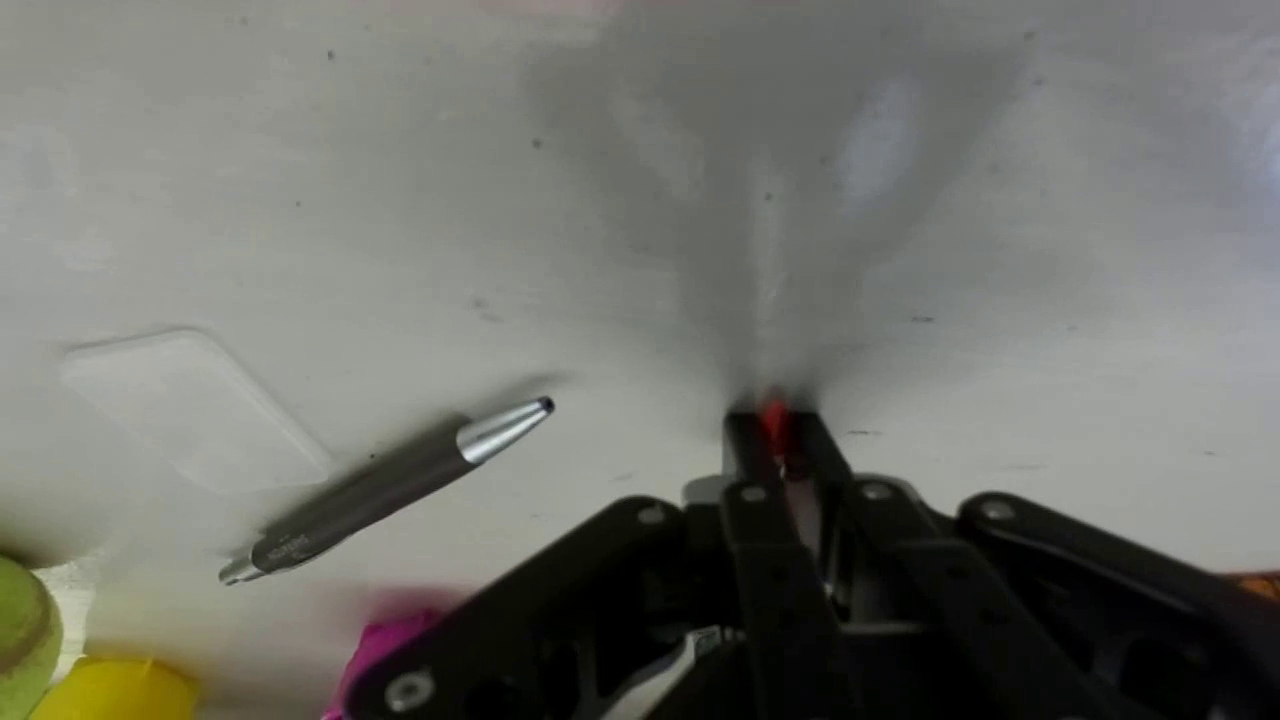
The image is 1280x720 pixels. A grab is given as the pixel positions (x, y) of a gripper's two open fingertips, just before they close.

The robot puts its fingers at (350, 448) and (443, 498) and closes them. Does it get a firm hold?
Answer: Yes

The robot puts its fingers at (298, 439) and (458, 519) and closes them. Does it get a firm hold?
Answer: Yes

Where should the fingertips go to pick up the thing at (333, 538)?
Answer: [[328, 451], [437, 508]]

